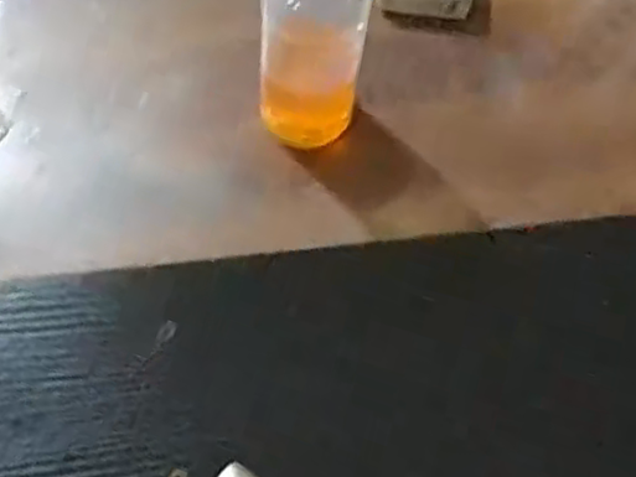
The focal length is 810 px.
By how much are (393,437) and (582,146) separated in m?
0.261

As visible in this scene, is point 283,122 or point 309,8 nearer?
point 309,8

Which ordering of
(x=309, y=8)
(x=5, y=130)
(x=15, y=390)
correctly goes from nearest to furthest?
(x=15, y=390) → (x=309, y=8) → (x=5, y=130)

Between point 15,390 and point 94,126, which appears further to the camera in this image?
point 94,126

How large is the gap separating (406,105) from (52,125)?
25.1cm

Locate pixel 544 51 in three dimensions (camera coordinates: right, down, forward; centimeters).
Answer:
(16.2, -13.7, 61.6)

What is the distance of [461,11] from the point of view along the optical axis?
2.023ft

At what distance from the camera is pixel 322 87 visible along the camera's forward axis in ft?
1.699

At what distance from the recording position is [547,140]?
0.581 meters

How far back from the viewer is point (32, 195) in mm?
538

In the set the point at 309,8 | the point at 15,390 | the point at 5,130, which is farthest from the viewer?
the point at 5,130

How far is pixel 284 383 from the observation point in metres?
0.422

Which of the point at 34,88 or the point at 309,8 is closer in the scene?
the point at 309,8

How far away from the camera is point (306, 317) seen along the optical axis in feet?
1.389

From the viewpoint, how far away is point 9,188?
1.756 ft

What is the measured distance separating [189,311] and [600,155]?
31.1 centimetres

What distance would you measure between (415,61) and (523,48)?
0.081m

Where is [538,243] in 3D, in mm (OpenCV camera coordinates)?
(111, 1, 451)

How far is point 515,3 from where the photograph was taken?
633mm

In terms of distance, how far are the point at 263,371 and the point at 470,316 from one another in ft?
0.356

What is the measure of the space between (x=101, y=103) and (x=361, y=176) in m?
0.195

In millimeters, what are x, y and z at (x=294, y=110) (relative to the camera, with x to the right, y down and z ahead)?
(-16, -86, 545)

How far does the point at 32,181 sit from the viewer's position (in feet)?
1.776
